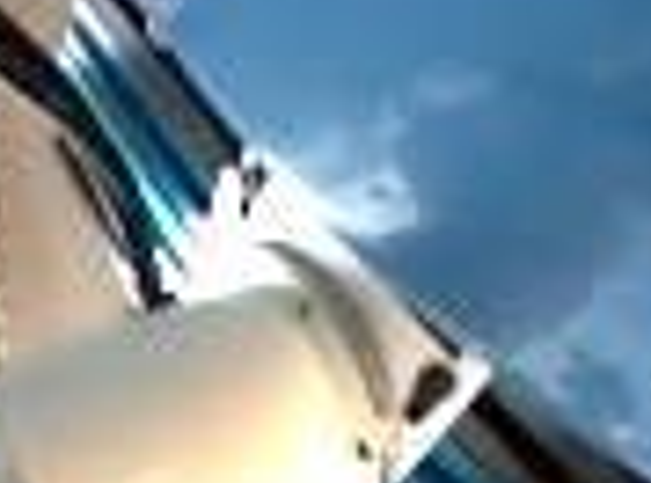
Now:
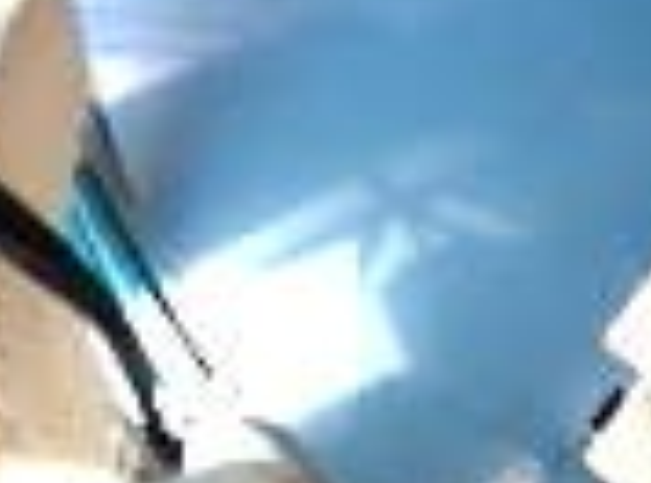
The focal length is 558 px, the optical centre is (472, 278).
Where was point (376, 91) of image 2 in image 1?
out of view
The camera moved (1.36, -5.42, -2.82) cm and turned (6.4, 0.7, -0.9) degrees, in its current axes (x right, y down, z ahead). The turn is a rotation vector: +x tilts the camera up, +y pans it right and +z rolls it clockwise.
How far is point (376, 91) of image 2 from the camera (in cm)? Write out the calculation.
In image 1: out of view, so can't triangulate
Depth by eye ≈ 13.0 cm
